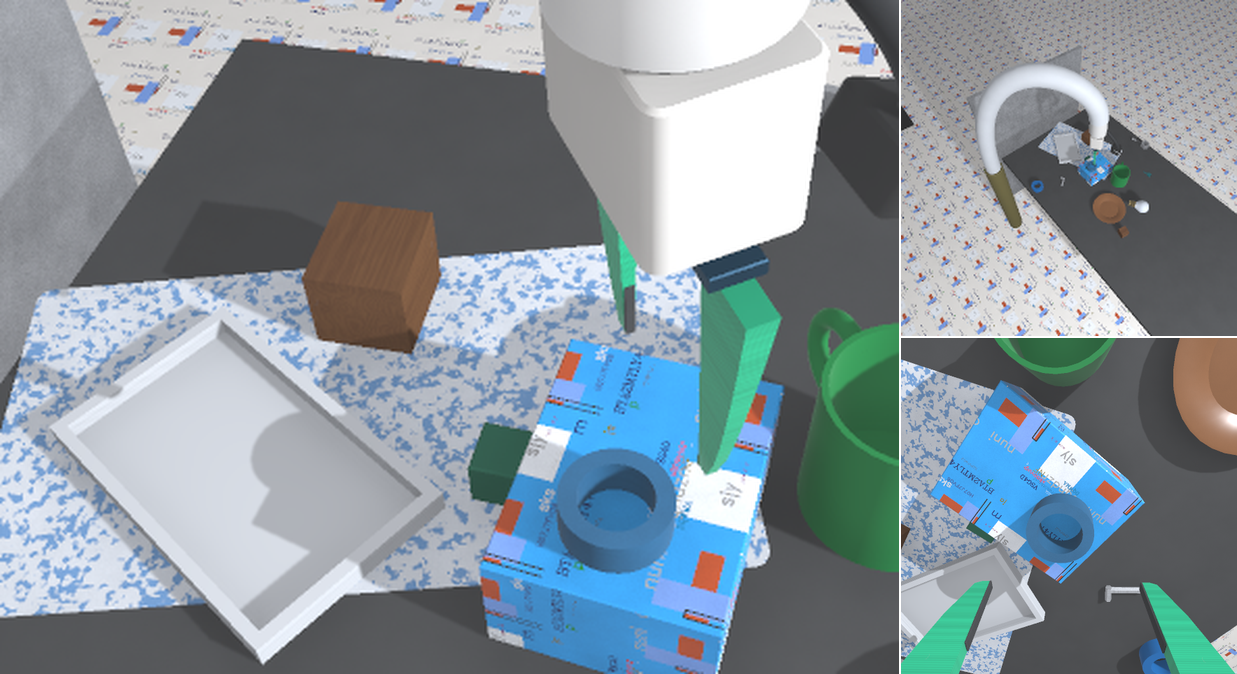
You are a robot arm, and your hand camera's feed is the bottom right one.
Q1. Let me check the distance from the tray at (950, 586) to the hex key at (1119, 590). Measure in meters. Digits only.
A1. 0.204

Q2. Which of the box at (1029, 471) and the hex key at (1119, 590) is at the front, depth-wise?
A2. box

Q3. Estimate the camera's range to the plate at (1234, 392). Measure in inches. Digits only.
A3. 7.9

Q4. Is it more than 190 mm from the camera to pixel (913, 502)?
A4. Yes.

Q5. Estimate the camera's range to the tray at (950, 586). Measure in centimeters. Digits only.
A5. 28.9

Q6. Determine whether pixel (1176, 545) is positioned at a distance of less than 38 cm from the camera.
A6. Yes.

